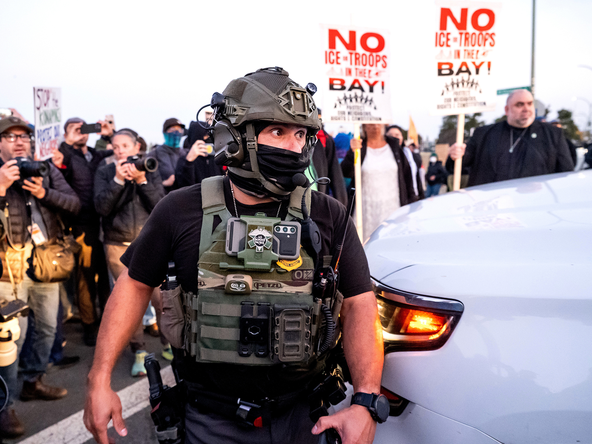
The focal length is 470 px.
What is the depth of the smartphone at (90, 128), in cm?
360.0
